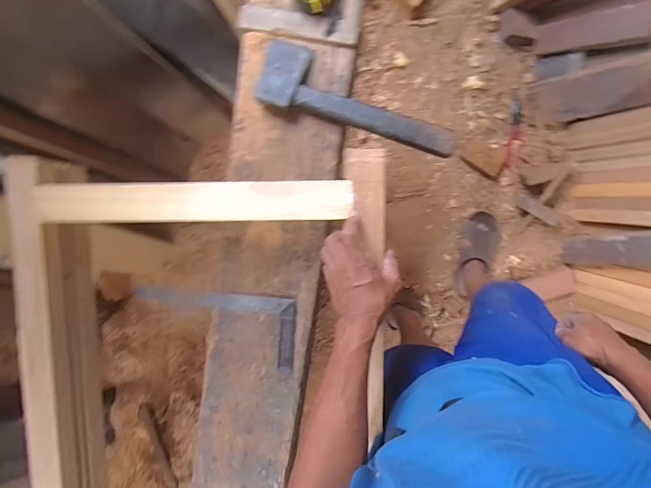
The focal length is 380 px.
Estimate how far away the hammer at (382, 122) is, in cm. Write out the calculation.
Opposite edges: (258, 81), (455, 139)
Actual span across the line of sight ≈ 33.4 cm
Span in the image = √((455 − 258)² + (139 − 81)²) = 205 px
Distance from the camera = focal length × actual span / span in the image = 380 × 33.4 / 205 = 61.9 cm
